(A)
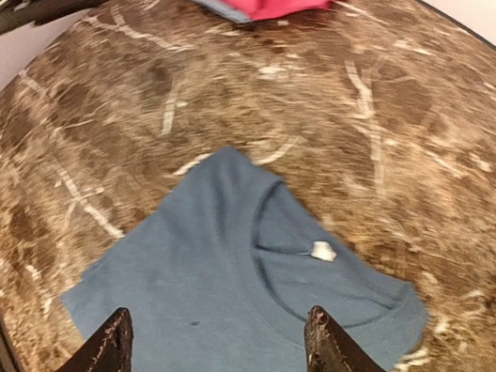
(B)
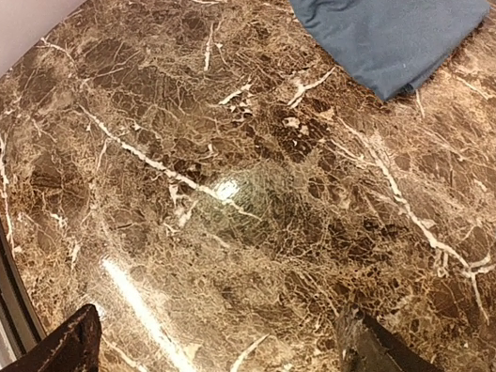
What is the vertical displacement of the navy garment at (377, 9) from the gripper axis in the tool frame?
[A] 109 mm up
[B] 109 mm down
[A]

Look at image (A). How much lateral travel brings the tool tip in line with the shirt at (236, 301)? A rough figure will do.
14 mm right

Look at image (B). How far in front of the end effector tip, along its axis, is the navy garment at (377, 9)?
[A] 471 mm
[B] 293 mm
[B]

